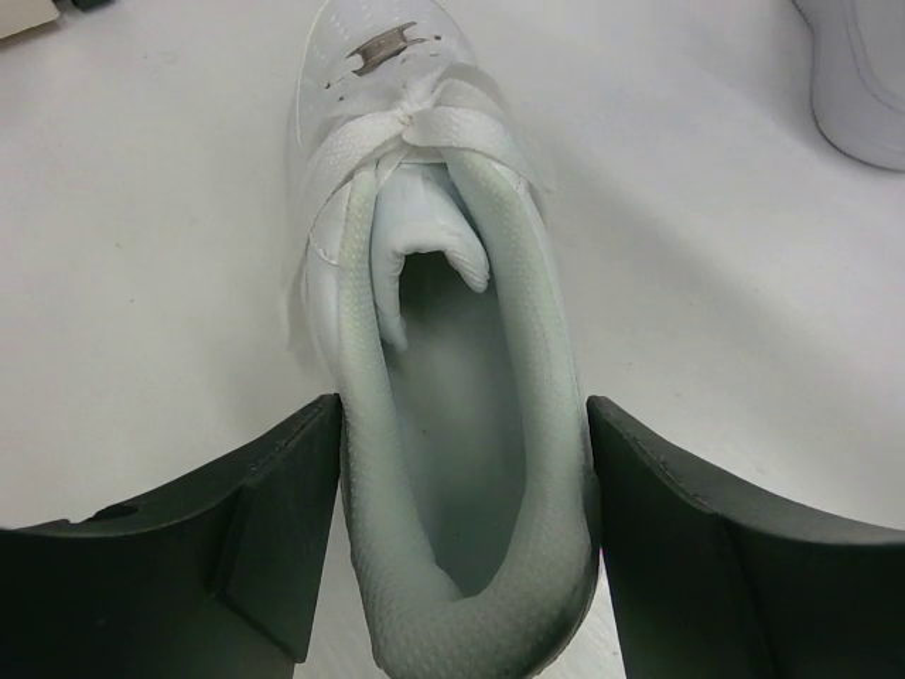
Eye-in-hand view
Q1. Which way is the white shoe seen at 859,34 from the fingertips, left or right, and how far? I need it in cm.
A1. 22 cm to the right

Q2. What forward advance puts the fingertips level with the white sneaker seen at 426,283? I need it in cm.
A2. 9 cm

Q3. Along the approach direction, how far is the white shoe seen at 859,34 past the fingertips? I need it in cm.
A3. 26 cm

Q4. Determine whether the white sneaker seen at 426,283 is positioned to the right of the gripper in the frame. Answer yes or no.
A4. no

